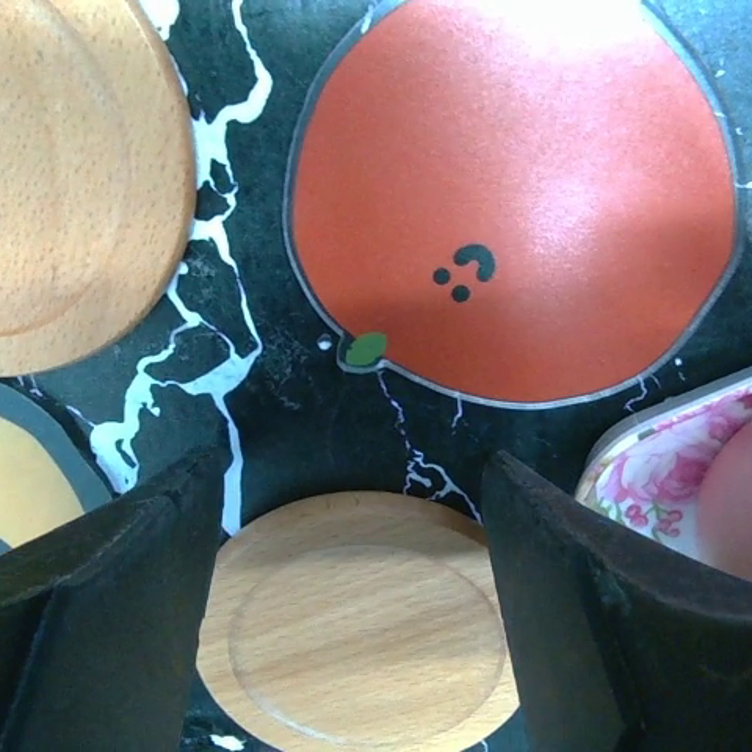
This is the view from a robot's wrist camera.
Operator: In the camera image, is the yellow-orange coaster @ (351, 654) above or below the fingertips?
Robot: In the camera image, the yellow-orange coaster @ (351, 654) is below the fingertips.
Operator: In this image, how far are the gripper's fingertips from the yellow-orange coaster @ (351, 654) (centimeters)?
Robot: Distance is 5.7cm.
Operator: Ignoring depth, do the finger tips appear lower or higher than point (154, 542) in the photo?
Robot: The finger tips are higher in the photo.
